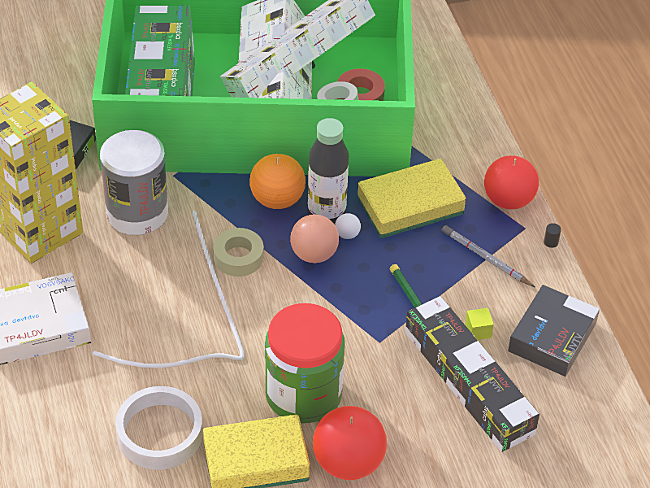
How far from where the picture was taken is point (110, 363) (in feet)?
6.182

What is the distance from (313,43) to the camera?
6.829 feet

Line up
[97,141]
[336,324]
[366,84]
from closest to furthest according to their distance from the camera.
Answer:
[336,324] → [97,141] → [366,84]

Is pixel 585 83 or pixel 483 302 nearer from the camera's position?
pixel 483 302

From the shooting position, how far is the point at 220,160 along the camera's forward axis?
2062 mm

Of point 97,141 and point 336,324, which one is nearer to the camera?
point 336,324

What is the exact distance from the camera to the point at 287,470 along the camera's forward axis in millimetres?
1765

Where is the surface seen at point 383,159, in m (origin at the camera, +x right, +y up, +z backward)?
(0.071, 0.102, -2.059)

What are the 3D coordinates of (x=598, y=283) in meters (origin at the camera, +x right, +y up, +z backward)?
(0.515, -0.074, -3.183)

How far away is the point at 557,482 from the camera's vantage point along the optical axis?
5.893 feet

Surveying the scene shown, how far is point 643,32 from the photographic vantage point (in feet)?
11.973

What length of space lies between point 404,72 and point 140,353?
47.6cm

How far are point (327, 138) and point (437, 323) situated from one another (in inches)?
9.65

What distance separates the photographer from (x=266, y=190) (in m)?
2.001

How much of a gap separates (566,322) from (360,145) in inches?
13.32

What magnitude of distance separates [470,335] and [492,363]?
44 millimetres

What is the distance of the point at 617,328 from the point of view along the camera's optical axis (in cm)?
311.3

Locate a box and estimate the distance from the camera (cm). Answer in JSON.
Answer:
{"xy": [553, 330], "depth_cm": 189.4}
